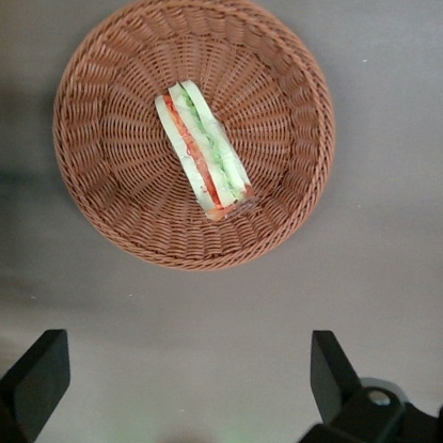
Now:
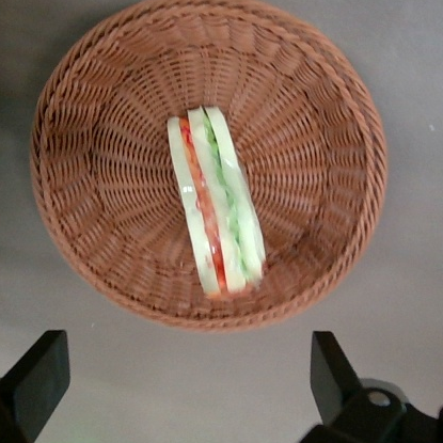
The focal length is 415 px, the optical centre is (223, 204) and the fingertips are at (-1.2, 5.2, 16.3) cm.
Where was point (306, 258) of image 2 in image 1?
[290, 189]
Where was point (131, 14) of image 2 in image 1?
[110, 21]
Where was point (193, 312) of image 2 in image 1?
[208, 255]
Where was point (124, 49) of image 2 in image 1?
[110, 51]
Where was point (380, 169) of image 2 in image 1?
[325, 97]
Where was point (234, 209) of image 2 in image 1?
[216, 148]
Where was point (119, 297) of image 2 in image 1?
[145, 253]
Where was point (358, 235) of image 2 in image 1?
[322, 156]
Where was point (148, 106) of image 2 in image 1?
[138, 93]
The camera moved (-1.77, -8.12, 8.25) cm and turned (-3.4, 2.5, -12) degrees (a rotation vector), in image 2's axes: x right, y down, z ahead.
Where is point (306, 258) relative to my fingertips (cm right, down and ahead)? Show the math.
Same point in image 1: (290, 189)
Lens distortion: small
Corrected for the turn = (290, 189) rotated by (3.4, -2.5, 12) degrees = (276, 177)
Disparity in y = 177 - 258 = -81 px
Pixels from centre = 177 - 204 = -27 px
Depth = (focal length · move down - pixels from centre · move ahead) / disparity = (415 · (-8.12) - (-27) · 8.25) / (-81) = (-3369.8 - (-222.75)) / (-81) = -3147.05 / (-81) = 38.9 cm
Right of the camera = (x - centre x) · depth / focal length = (306 - 223) · 38.9 / 415 = 7.8 cm
Down from the camera = (y - centre y) · depth / focal length = (258 - 204) · 38.9 / 415 = 5.1 cm
From the fingertips = (right, down, depth) - fingertips = (7.8, 5.1, 38.9) - (-1.2, 5.2, 16.3) = (9.0, -0.1, 22.6) cm
Would the fingertips close on that exact spot? no
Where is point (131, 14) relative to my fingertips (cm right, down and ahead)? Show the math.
Same point in image 1: (110, 21)
Lens distortion: small
Corrected for the turn = (110, 21) rotated by (3.4, -2.5, 12) degrees = (132, -34)
Disparity in y = -34 - 14 = -48 px
Pixels from centre = -34 - 204 = -238 px
Depth = (focal length · move down - pixels from centre · move ahead) / disparity = (415 · (-8.12) - (-238) · 8.25) / (-48) = (-3369.8 - (-1963.5)) / (-48) = -1406.3 / (-48) = 29.3 cm
Right of the camera = (x - centre x) · depth / focal length = (131 - 223) · 29.3 / 415 = -6.5 cm
Down from the camera = (y - centre y) · depth / focal length = (14 - 204) · 29.3 / 415 = -13.4 cm
From the fingertips = (right, down, depth) - fingertips = (-6.5, -13.4, 29.3) - (-1.2, 5.2, 16.3) = (-5.3, -18.6, 13.0) cm
Would the fingertips close on that exact spot? no
